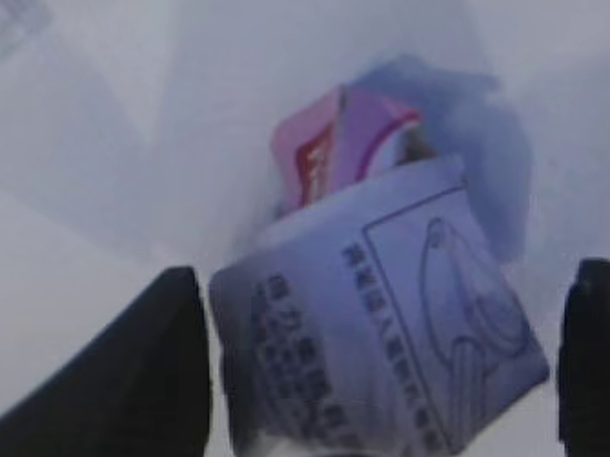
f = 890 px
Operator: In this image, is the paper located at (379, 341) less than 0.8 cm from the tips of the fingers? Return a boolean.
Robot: False
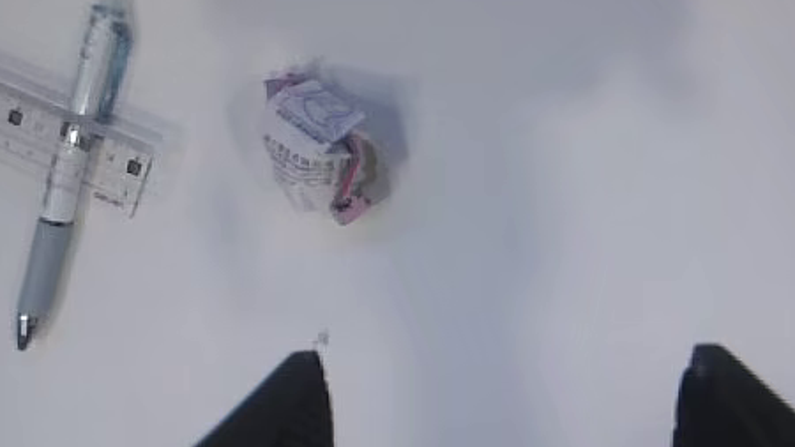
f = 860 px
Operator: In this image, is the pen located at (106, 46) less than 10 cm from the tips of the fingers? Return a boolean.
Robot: False
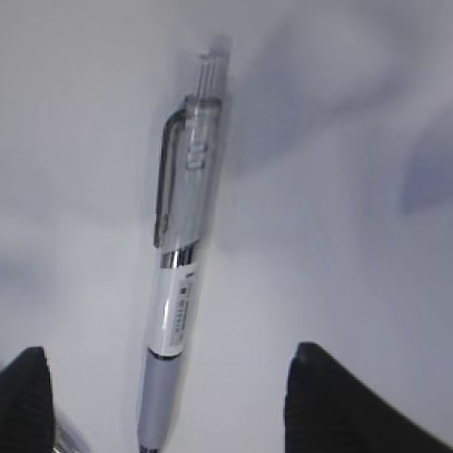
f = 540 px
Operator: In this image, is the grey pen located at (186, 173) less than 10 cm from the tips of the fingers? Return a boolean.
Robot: True
